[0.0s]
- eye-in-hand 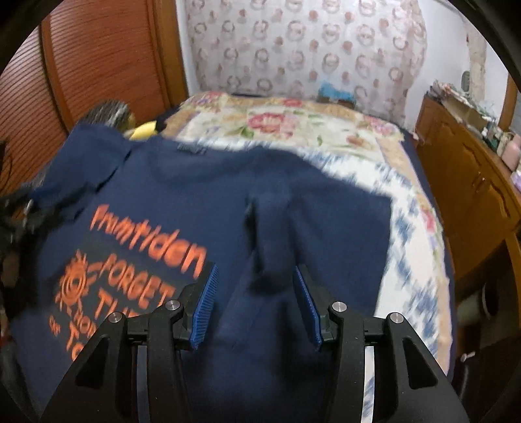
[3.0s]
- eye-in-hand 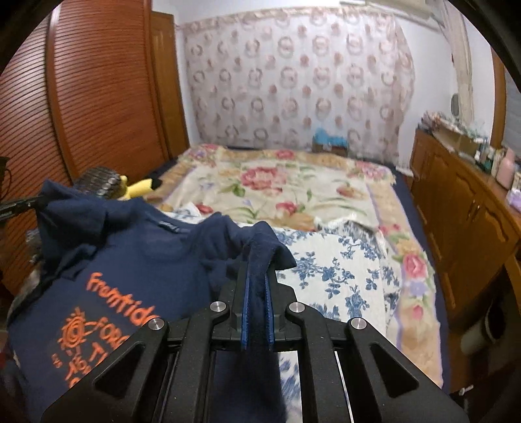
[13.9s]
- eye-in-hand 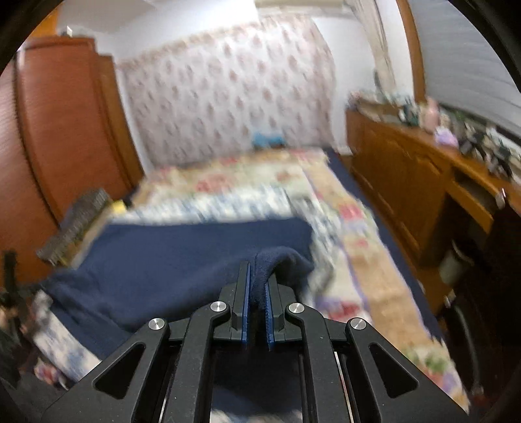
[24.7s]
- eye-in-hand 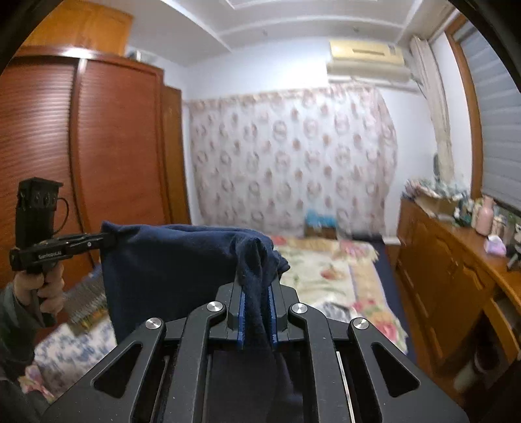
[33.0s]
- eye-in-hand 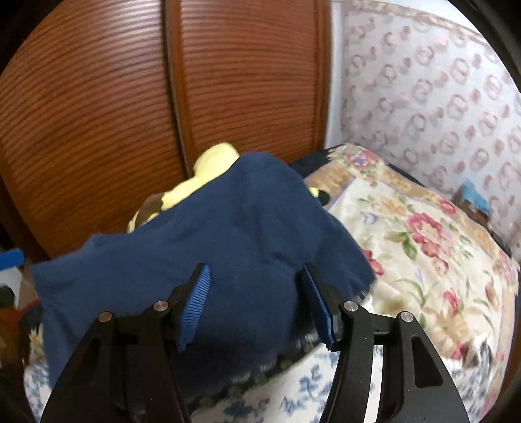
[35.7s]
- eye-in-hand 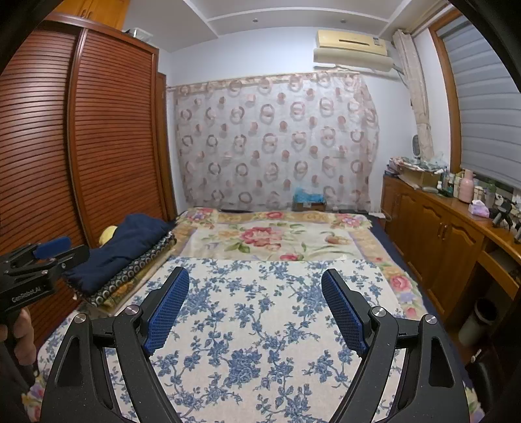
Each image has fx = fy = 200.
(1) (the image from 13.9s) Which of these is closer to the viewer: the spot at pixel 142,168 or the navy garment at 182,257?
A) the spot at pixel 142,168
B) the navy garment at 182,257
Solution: B
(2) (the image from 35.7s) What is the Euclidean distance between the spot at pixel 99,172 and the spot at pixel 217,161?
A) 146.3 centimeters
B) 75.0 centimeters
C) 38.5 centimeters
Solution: A
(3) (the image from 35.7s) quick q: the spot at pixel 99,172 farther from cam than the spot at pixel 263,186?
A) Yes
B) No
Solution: B
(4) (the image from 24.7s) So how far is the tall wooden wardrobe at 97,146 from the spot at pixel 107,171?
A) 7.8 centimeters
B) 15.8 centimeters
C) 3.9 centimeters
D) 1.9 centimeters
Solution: B
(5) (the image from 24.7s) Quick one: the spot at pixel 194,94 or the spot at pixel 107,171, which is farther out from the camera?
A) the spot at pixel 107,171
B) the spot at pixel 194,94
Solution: B
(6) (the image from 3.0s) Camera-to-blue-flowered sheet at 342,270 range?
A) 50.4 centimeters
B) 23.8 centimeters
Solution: B
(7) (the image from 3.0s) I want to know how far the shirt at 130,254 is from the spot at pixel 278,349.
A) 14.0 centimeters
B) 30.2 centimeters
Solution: B
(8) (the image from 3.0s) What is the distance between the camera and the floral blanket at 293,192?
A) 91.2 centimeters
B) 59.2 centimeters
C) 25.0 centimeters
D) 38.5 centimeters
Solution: A
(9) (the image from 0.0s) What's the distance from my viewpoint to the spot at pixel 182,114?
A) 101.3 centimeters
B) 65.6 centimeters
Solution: A
